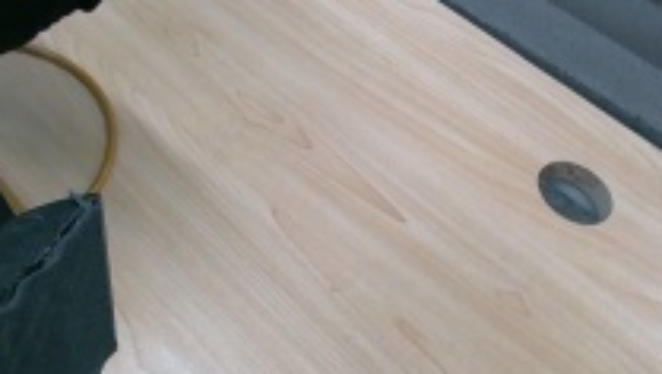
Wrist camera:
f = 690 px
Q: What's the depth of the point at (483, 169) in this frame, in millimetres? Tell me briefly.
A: The camera sees the point at (483, 169) at a depth of 430 millimetres.
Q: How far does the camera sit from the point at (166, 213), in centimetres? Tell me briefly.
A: The point at (166, 213) sits 36.4 centimetres from the camera.
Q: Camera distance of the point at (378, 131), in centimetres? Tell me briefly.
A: The point at (378, 131) is at a depth of 43.2 centimetres.
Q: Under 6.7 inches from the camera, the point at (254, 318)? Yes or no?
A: No
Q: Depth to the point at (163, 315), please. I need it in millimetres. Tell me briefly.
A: The camera is separated from the point at (163, 315) by 329 millimetres.
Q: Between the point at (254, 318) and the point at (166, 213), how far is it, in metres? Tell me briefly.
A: The point at (254, 318) lies at a distance from the point at (166, 213) of about 0.075 metres.
